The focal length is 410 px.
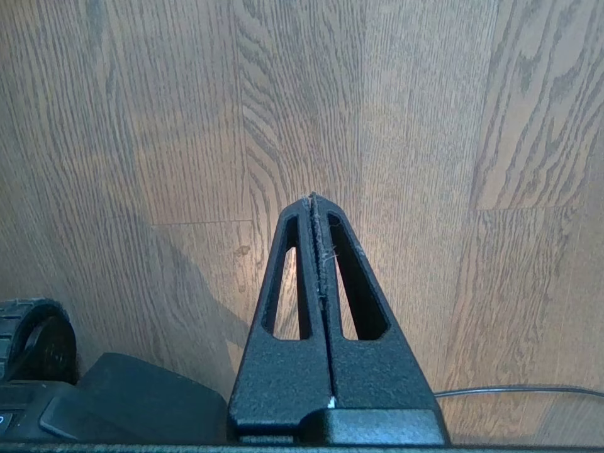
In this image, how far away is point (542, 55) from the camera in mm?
414

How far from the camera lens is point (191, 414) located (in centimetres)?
47.8

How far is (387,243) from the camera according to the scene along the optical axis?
1.597 feet

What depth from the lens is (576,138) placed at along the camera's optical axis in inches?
17.65

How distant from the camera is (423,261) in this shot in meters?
0.497

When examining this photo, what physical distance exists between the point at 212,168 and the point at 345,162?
148 mm

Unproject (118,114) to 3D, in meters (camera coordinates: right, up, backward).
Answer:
(-0.197, 0.120, -0.423)

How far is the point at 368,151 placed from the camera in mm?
444

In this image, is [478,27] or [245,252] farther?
[245,252]

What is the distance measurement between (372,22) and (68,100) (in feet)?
1.056

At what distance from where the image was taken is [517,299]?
1.712 ft

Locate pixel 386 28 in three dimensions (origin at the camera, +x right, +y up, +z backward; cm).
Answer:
(8.1, 19.2, -39.8)

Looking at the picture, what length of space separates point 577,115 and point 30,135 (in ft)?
1.925

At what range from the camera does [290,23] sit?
393 mm

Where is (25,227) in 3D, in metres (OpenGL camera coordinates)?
(-0.337, -0.001, -0.471)

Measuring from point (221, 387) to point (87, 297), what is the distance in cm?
22.3

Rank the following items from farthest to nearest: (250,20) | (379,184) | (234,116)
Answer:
1. (379,184)
2. (234,116)
3. (250,20)

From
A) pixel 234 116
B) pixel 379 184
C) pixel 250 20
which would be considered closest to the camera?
pixel 250 20

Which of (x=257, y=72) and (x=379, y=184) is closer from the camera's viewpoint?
(x=257, y=72)

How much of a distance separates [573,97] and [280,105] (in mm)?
301

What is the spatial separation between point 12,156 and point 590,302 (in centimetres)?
72.1

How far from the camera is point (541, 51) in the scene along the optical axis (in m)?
0.412

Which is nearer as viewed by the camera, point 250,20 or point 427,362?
point 250,20
